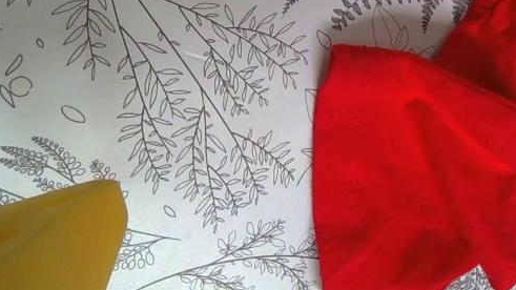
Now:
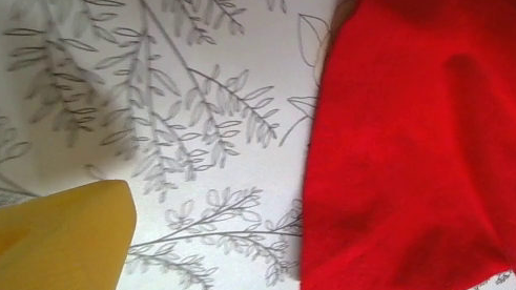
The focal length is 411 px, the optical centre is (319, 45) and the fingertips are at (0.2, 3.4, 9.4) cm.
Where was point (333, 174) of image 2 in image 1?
[334, 200]
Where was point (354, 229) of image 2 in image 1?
[357, 240]
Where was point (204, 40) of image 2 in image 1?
[242, 112]
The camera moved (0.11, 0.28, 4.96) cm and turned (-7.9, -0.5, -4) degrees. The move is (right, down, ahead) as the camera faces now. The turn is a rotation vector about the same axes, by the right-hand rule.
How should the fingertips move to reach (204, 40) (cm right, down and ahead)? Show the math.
In image 1: (242, 112)
Lens distortion: small
Corrected for the turn = (242, 112) rotated by (7.9, 0.5, 4) degrees = (244, 49)
Parallax in x = 244 − 204 = 40 px
Pixels from centre = 244 − 319 = -75 px
Depth = (focal length × move right − pixels from centre × move ahead) ÷ parallax = (411 × 0.11 − (-75) × 4.96) ÷ 40 = (45.21 − (-372)) ÷ 40 = 417.21 ÷ 40 = 10.4 cm
Right of the camera = (x − centre x) × depth ÷ focal length = (204 − 319) × 10.4 ÷ 411 = -2.9 cm
Down from the camera = (y − centre y) × depth ÷ focal length = (40 − 45) × 10.4 ÷ 411 = -0.1 cm
From the fingertips = (right, down, depth) − fingertips = (-2.9, -0.1, 10.4) − (0.2, 3.4, 9.4) = (-3.1, -3.5, 1.0) cm
If I closed now, would that point be between the fingertips? no
